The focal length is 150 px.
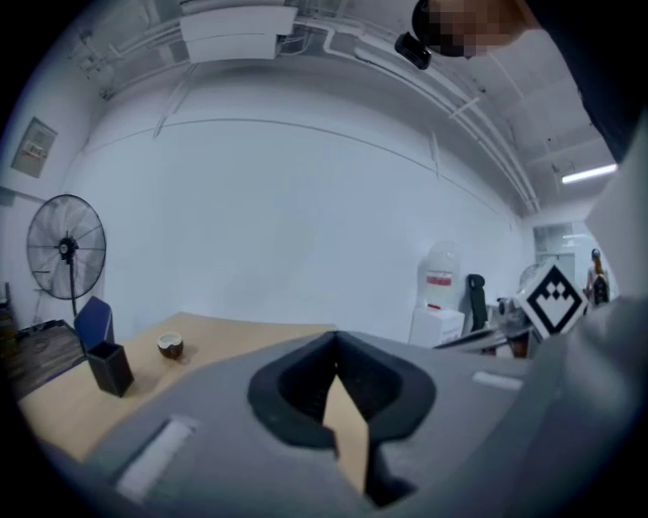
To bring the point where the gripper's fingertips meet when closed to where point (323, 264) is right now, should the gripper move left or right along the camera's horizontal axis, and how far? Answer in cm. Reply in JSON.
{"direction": "left", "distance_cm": 5.1}

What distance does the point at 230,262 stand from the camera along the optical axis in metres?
0.805

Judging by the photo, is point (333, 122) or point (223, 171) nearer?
point (223, 171)

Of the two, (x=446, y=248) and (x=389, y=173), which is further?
(x=389, y=173)

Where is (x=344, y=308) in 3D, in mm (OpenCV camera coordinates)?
(95, 341, 974)

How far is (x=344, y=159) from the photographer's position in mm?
1018

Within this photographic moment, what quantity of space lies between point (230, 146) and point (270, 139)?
0.289 m

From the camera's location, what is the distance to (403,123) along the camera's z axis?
4.038 feet

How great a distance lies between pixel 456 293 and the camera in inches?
36.93

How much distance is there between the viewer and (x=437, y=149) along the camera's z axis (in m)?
1.341

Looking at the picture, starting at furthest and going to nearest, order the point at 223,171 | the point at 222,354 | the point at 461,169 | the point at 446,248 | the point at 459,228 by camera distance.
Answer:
the point at 461,169 > the point at 459,228 > the point at 446,248 > the point at 223,171 > the point at 222,354

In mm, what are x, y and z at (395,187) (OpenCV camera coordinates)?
(524, -558, 1120)

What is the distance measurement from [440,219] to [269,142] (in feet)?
5.200

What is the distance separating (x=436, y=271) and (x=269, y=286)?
45.48 inches

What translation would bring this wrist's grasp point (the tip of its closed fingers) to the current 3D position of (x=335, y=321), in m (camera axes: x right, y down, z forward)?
(0.026, 0.373, 0.846)

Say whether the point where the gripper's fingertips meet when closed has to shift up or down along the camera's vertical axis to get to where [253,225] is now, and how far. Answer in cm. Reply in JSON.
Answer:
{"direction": "up", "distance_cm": 24.2}

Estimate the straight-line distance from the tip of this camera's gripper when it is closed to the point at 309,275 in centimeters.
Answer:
82.7

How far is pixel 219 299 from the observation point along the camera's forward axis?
0.778 m

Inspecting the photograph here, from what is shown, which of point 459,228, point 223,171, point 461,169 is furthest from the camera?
point 461,169

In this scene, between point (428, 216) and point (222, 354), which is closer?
point (222, 354)

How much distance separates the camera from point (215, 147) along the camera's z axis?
0.780 metres

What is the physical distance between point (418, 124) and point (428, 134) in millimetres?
164

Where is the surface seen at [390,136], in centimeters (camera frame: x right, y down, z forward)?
(56.1, -113.2, 115.9)

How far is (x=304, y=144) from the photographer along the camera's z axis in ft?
3.100

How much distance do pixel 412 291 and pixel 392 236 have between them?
0.480 meters

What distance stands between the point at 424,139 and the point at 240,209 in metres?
1.967

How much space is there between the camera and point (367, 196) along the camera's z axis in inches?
41.26
